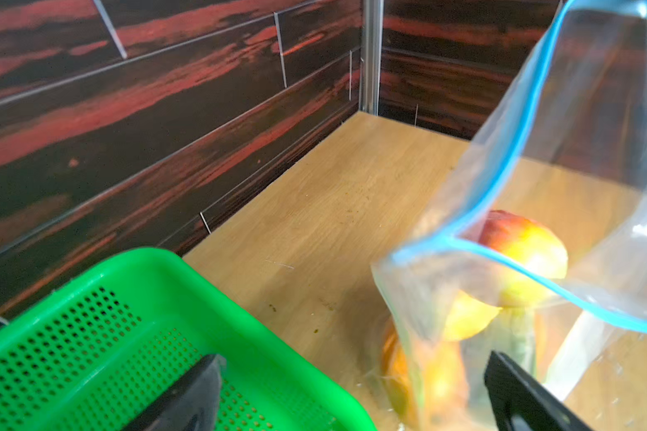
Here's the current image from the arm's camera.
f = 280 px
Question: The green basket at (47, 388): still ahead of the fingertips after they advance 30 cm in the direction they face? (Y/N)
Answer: N.

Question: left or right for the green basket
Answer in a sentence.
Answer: I'd say left.

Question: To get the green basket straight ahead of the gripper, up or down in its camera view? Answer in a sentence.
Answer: That's a move down.

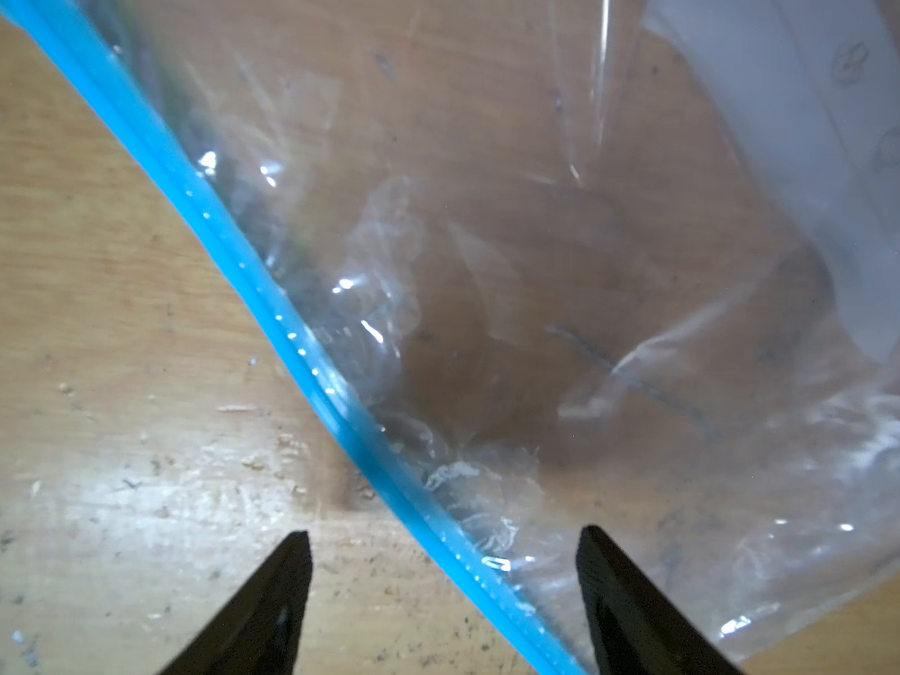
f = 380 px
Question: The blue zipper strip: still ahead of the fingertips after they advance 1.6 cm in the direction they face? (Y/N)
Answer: Y.

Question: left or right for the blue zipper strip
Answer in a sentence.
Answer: I'd say left.

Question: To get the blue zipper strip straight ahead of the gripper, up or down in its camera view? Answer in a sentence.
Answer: That's a move up.

